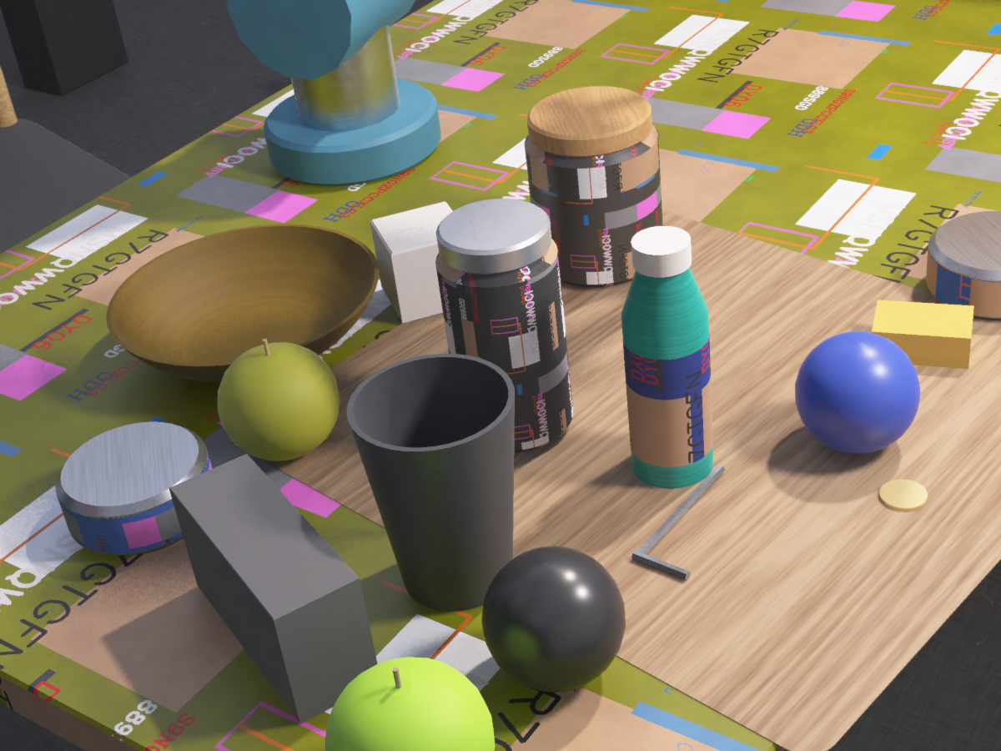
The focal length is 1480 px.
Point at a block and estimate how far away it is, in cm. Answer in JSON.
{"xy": [409, 259], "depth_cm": 95.8}
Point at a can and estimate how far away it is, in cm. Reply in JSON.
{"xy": [128, 486], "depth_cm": 80.5}
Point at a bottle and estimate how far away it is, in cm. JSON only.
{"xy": [667, 363], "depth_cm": 76.3}
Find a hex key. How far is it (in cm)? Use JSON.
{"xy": [668, 525], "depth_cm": 77.8}
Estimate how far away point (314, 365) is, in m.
0.847
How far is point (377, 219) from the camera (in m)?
0.993
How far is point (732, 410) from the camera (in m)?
0.863
